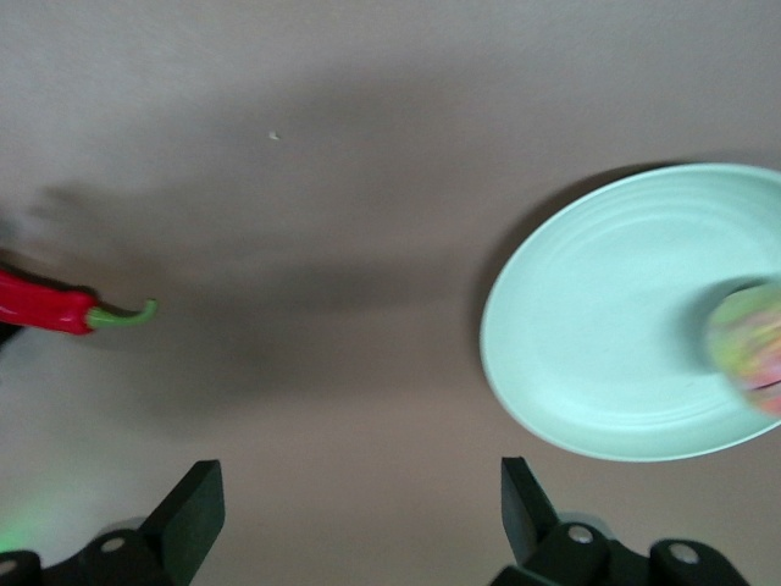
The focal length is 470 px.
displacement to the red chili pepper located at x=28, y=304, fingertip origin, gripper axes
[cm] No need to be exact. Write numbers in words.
Left: twenty-six centimetres, up: three centimetres, forward: nineteen centimetres
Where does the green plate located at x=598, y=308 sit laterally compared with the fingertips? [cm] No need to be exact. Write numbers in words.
Right: fifteen centimetres
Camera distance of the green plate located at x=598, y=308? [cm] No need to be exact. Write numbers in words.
Thirty-one centimetres
